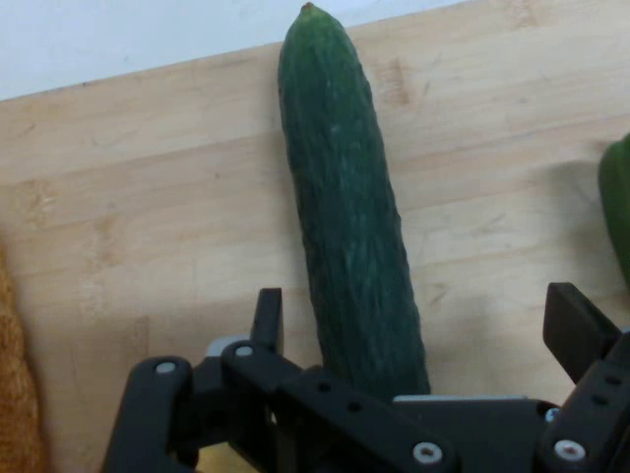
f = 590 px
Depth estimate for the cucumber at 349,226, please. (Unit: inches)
8 in
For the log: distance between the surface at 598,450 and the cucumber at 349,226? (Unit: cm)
12 cm
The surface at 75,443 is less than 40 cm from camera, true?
yes
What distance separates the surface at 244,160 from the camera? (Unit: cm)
25 cm
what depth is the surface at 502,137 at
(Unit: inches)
10 in
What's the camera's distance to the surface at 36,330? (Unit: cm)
24 cm
